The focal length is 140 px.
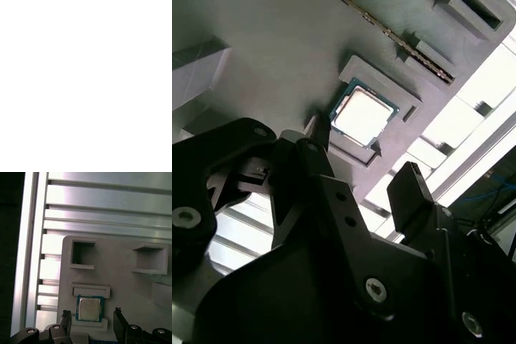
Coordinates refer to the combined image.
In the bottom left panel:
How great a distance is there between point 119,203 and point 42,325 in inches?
8.97

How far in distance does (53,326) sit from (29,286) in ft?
0.43

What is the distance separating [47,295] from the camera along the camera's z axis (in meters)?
0.22

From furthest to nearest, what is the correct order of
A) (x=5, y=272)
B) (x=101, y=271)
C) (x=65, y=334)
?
1. (x=5, y=272)
2. (x=101, y=271)
3. (x=65, y=334)

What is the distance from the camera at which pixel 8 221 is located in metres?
1.07

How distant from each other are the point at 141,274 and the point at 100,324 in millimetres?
97

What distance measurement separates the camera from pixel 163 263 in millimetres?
182

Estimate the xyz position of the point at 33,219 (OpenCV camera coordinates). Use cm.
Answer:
(-8.4, -6.2, 22.6)

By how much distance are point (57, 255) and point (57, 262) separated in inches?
0.48

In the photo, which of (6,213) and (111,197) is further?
(6,213)

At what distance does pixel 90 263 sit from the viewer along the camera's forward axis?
0.22 meters

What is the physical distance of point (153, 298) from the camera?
0.21 meters

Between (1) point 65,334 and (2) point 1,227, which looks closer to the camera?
(1) point 65,334

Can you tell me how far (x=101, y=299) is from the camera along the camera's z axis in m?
0.20

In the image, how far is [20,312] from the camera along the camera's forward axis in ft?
0.71

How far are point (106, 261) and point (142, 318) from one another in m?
0.10

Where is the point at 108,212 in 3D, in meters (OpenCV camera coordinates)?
(0.036, -0.074, 0.229)

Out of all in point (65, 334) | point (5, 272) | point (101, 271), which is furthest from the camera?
point (5, 272)

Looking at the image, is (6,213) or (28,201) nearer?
(28,201)

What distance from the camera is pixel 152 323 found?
0.22 m

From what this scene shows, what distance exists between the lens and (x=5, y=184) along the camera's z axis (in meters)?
1.07

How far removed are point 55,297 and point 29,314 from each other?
4.9cm

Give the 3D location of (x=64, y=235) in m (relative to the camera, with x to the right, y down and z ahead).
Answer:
(-0.034, -0.036, 0.226)
